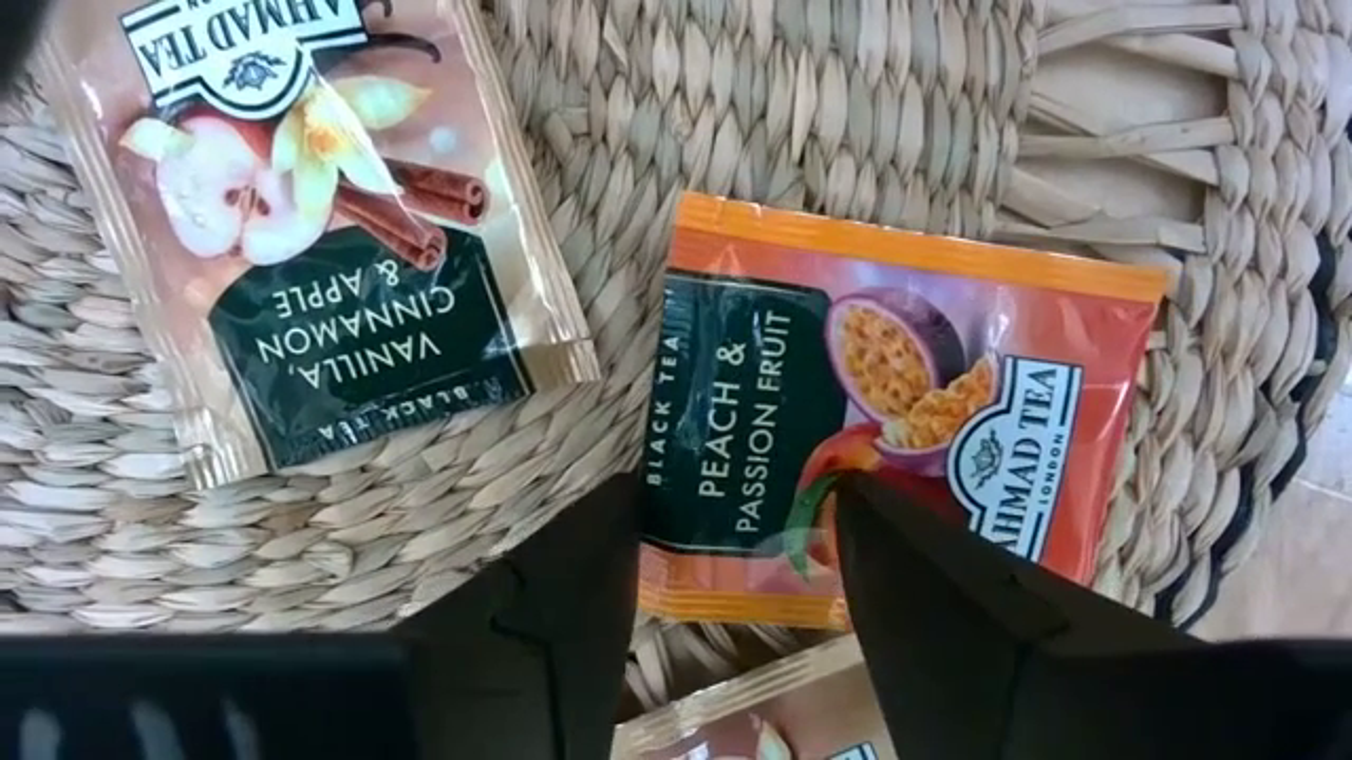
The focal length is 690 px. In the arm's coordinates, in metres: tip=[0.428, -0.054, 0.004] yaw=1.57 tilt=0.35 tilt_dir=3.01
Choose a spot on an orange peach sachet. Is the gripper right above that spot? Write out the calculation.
Orange peach sachet: at (898, 431)
Where the gripper would land: (743, 505)
Error right in the picture ~ 0.023 m
Error up in the picture ~ 0.012 m
Picture right, in the arm's axes = (cos(yaw), sin(yaw)) = (cos(1.57), sin(1.57)) = (0.001, 1.000)
Picture up, in the arm's axes = (-sin(yaw), cos(yaw)) = (-1.000, 0.001)
Move = error right * picture right + error up * picture up = 0.023 * (0.001, 1.000) + 0.012 * (-1.000, 0.001) = (-0.012, 0.023) m
Target = tip + move = (0.428, -0.054) + (-0.012, 0.023) = (0.416, -0.031) m
Distance to move = sqrt((-0.012)**2 + 0.023**2) = 0.026 m
Lined up (within 0.02 m)? 0.026 >= 0.02, so no
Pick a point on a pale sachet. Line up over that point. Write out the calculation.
Pale sachet: at (320, 220)
Where the gripper would land: (743, 505)
Error right in the picture ~ -0.061 m
Error up in the picture ~ 0.043 m
Picture right, in the arm's axes = (cos(yaw), sin(yaw)) = (cos(1.57), sin(1.57)) = (0.001, 1.000)
Picture up, in the arm's axes = (-sin(yaw), cos(yaw)) = (-1.000, 0.001)
Move = error right * picture right + error up * picture up = -0.061 * (0.001, 1.000) + 0.043 * (-1.000, 0.001) = (-0.043, -0.061) m
Target = tip + move = (0.428, -0.054) + (-0.043, -0.061) = (0.385, -0.115) m
Distance to move = sqrt((-0.043)**2 + (-0.061)**2) = 0.075 m
Lined up to begin with (within 0.02 m)? 0.075 >= 0.02, so no
